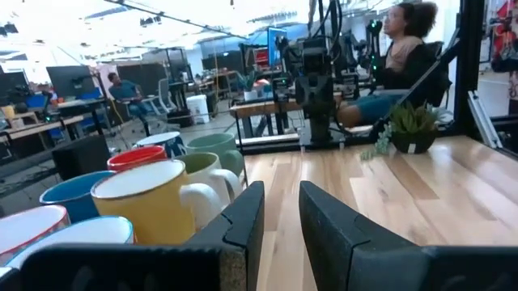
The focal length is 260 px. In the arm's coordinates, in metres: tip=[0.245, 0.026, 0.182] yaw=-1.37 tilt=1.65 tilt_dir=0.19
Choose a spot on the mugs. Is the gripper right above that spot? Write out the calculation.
Mugs: at (150, 205)
Where the gripper would land: below the picture
Gap right in the picture ≈ -0.125 m
Gap up in the picture ≈ 0.120 m
Picture right, in the arm's axes = (cos(yaw), sin(yaw)) = (cos(-1.37), sin(-1.37)) = (0.199, -0.980)
Picture up, in the arm's axes = (-sin(yaw), cos(yaw)) = (0.980, 0.199)
Move = gap right * picture right + gap up * picture up = -0.125 * (0.199, -0.980) + 0.120 * (0.980, 0.199) = (0.093, 0.146) m
New position = tip + move = (0.245, 0.026) + (0.093, 0.146) = (0.338, 0.172) m
Length of the move = sqrt(0.093^2 + 0.146^2) = 0.173 m
Lined up (within 0.02 m)? 0.173 >= 0.02, so no
